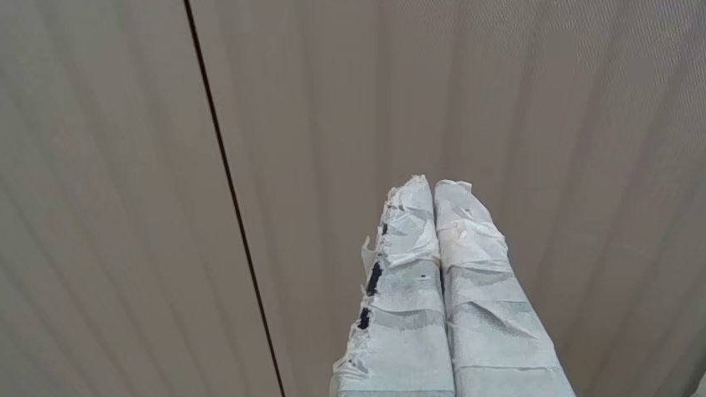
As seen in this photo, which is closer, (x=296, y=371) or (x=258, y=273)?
(x=258, y=273)

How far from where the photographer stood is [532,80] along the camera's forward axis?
1.113 feet

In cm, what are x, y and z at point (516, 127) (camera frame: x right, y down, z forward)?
(10.9, -4.7, 36.1)

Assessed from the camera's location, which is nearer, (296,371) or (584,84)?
(584,84)

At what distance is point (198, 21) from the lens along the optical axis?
0.34 m

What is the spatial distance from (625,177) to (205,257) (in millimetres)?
337

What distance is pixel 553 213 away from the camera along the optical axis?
16.01 inches

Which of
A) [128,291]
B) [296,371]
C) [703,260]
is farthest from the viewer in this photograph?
[296,371]

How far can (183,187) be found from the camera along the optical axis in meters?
0.42

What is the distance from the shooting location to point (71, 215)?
44.9 cm

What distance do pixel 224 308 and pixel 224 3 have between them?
286 mm

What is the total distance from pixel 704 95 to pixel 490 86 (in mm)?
136

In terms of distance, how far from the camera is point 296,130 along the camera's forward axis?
0.38 metres

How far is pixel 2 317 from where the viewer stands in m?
0.55

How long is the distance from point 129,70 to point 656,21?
1.051 feet

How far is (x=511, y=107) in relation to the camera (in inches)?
13.87

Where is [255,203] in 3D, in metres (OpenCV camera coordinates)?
(-0.073, 0.004, 0.424)

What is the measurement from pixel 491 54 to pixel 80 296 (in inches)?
16.64

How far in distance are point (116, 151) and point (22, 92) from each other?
0.07 meters

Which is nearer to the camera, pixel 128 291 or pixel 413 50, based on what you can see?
pixel 413 50

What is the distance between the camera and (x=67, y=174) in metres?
0.42

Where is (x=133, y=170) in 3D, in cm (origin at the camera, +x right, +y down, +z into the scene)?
(-15.9, -2.0, 41.4)

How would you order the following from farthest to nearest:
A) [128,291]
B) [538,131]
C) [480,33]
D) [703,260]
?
[128,291], [703,260], [538,131], [480,33]
